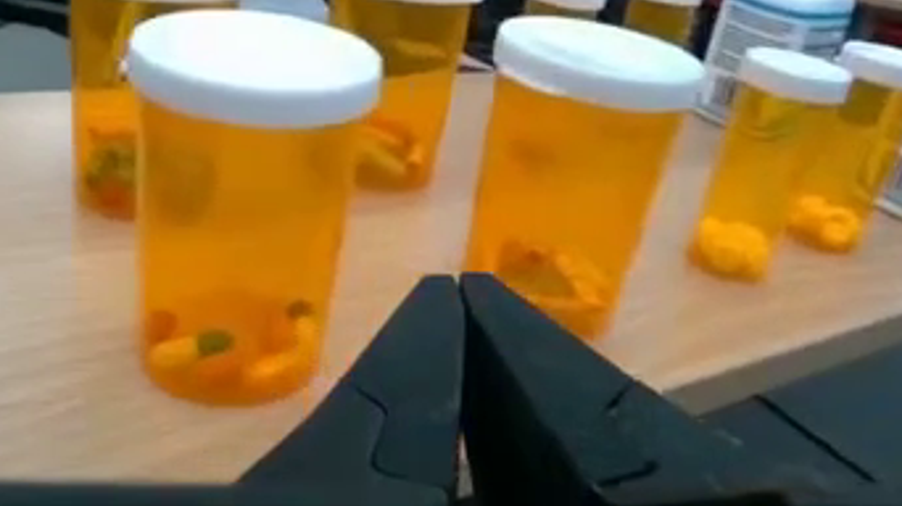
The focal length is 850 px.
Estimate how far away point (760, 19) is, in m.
0.34
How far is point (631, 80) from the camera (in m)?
0.17
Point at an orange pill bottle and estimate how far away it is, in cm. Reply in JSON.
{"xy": [251, 80], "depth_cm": 13.6}
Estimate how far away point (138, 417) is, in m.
0.15
